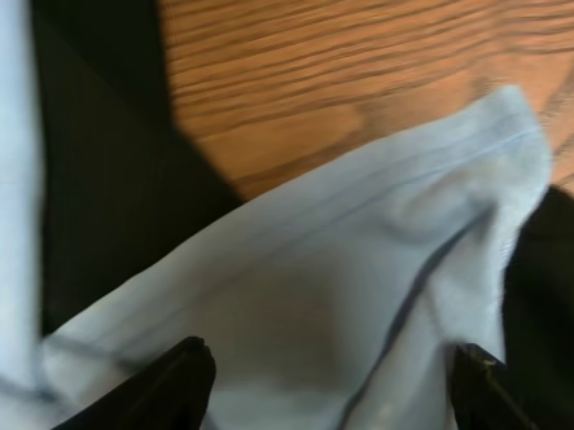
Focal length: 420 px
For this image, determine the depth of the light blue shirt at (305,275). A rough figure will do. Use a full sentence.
The light blue shirt at (305,275) lies at roughly 11 cm from the camera.
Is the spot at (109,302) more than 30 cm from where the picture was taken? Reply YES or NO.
NO
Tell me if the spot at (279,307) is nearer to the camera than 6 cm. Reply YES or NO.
NO
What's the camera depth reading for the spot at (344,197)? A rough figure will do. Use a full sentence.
The camera sees the spot at (344,197) at a depth of 11 cm.
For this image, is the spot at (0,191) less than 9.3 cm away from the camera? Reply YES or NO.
NO
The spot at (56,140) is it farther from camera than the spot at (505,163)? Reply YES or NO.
YES
